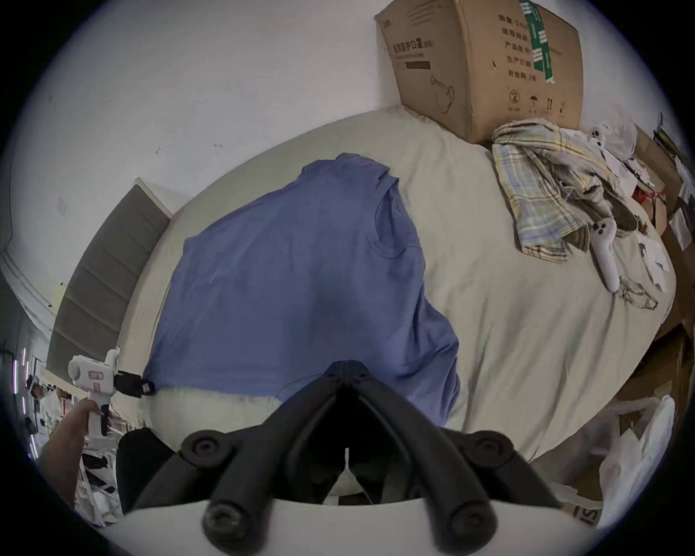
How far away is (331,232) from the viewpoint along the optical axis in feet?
1.128

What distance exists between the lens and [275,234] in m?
0.393

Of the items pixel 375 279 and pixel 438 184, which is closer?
pixel 375 279

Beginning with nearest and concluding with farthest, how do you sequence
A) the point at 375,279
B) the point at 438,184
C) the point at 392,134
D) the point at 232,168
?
the point at 375,279, the point at 438,184, the point at 392,134, the point at 232,168

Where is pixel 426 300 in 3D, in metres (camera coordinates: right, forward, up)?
(0.094, 0.233, -0.026)

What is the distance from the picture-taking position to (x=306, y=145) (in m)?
0.671

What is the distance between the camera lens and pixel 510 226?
24.5cm

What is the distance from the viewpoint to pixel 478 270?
231 mm

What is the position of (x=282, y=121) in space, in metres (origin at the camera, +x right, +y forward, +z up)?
(-0.311, 0.760, 0.748)

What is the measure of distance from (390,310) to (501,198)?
28.5 centimetres

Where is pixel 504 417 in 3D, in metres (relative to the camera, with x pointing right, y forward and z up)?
(0.156, 0.133, -0.139)

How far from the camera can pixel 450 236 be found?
0.269 m

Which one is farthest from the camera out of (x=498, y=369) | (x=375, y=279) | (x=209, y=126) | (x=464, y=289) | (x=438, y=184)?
(x=209, y=126)

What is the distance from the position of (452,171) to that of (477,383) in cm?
37.9

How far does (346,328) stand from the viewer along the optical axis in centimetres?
24.2

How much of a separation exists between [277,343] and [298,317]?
0.153ft

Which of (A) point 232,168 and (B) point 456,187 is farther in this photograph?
(A) point 232,168

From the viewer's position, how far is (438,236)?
0.903 ft

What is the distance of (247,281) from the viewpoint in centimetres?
34.7

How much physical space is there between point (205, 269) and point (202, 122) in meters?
0.866

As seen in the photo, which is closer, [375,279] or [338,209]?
[375,279]

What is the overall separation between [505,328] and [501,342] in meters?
0.018

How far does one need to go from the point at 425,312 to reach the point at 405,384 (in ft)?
0.273
